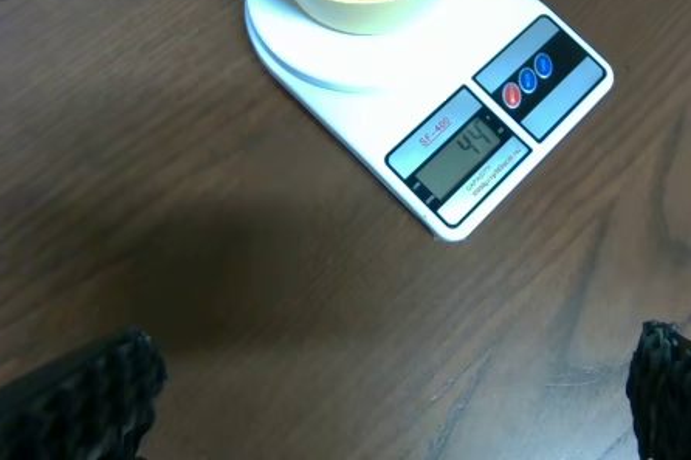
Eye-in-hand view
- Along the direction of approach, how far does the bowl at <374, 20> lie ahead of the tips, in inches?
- 8.0 in
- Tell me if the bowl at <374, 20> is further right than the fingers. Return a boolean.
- False
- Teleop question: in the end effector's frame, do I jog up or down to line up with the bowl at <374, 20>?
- Up
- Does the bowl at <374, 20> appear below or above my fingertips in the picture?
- Above
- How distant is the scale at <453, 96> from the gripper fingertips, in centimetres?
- 21.5 cm
